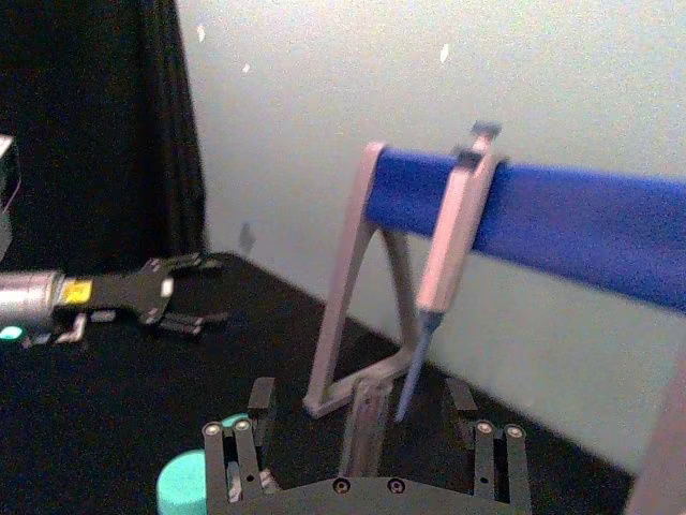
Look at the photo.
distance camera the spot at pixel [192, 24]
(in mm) 855 millimeters
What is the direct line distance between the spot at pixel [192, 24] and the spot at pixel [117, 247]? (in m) 0.503 meters
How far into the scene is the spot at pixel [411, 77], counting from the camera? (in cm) 47.2 centimeters
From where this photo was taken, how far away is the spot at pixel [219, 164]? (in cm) 90.3 centimeters
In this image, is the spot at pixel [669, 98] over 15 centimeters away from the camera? yes
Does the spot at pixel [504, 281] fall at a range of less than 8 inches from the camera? no
